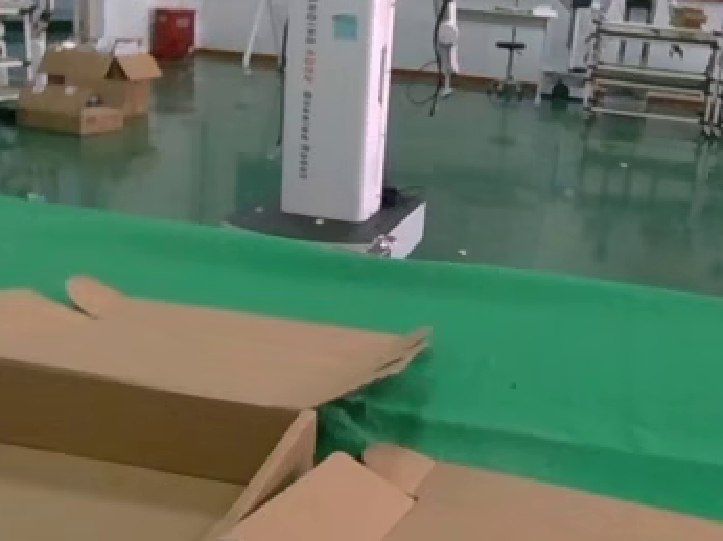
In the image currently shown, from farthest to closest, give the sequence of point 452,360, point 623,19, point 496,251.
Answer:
point 623,19, point 496,251, point 452,360

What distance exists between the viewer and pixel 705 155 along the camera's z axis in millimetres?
4962

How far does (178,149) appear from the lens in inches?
179.95

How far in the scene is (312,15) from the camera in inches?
97.87

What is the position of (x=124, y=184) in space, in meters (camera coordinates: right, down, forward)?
(-1.094, -0.404, 3.972)

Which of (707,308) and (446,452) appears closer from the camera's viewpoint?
(446,452)

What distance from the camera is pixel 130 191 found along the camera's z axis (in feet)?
12.739

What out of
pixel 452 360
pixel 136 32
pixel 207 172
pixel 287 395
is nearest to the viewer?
pixel 287 395

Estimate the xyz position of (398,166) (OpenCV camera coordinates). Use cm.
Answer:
(20.0, -56.1, 439.0)

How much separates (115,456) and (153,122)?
491.6 cm

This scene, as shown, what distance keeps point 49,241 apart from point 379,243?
176.2cm

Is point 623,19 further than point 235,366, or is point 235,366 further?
point 623,19

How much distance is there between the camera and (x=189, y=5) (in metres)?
7.023

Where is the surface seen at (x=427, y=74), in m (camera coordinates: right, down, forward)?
(0.506, -1.508, 6.213)

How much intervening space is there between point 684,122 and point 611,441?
5.782 m

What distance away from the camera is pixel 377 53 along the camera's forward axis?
98.51 inches

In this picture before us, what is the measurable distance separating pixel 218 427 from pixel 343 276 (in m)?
0.332

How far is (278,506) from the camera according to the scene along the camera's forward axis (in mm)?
391

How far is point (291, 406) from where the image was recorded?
479 millimetres

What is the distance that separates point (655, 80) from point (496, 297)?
545.6cm

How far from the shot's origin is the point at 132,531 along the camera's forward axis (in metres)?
0.444

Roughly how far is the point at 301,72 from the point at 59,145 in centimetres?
245.6

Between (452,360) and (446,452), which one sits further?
(452,360)
